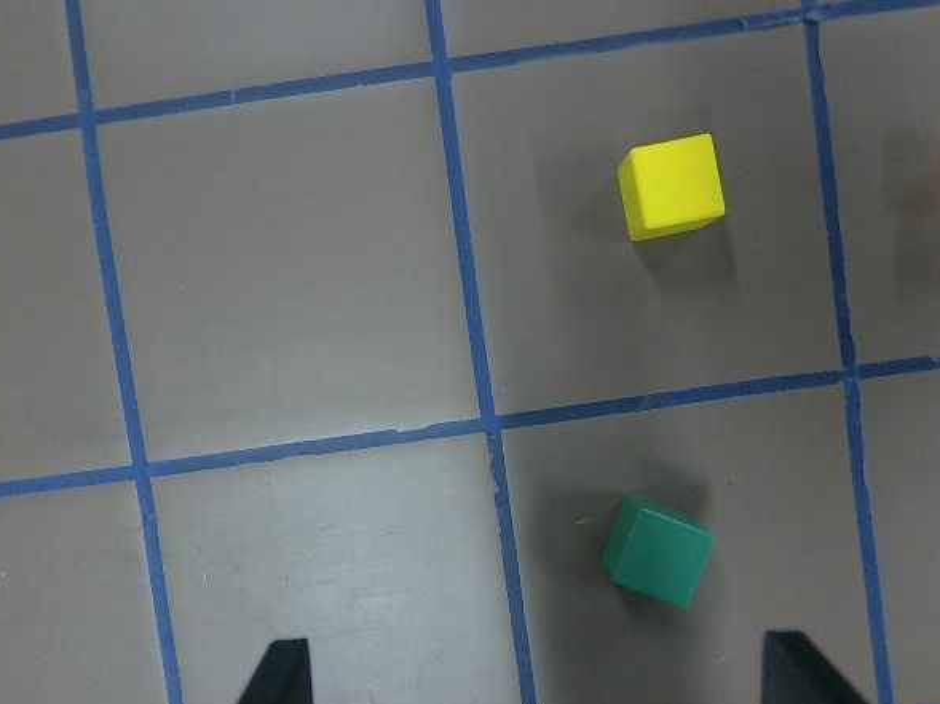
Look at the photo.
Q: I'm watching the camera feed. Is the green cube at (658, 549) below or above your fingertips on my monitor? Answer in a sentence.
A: The green cube at (658, 549) appears above the fingertips in the camera image.
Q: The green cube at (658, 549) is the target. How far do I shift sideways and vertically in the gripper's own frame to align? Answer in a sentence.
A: Move the gripper 96mm right and 73mm down.
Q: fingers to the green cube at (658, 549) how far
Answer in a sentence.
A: It's 304mm.
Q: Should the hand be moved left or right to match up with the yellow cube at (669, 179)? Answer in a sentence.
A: Pretty sure it's right.
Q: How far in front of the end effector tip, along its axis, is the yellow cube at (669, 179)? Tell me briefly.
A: Approximately 297mm.
